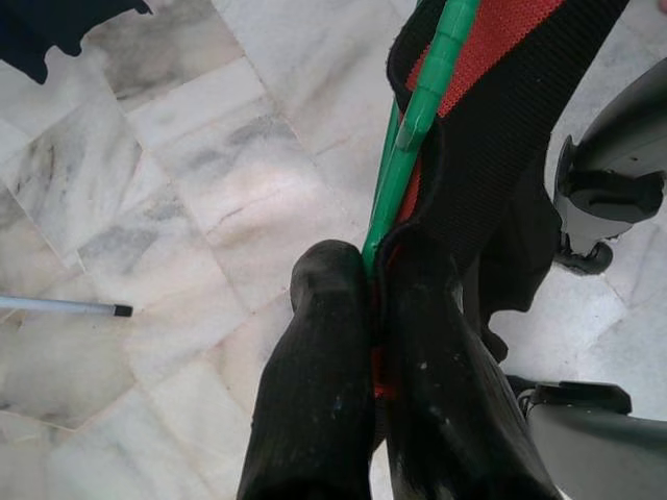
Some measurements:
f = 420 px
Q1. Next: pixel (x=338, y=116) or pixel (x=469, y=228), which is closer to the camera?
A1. Pixel (x=469, y=228)

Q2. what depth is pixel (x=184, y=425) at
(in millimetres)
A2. Approximately 803 millimetres

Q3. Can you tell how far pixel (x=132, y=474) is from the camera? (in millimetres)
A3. Approximately 803 millimetres

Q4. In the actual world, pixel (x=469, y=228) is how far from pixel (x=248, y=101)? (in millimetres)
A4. Approximately 894 millimetres

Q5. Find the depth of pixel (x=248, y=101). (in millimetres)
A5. Approximately 899 millimetres

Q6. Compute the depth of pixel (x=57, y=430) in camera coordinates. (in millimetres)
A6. Approximately 842 millimetres

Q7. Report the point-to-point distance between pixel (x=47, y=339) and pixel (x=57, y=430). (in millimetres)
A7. Approximately 190 millimetres

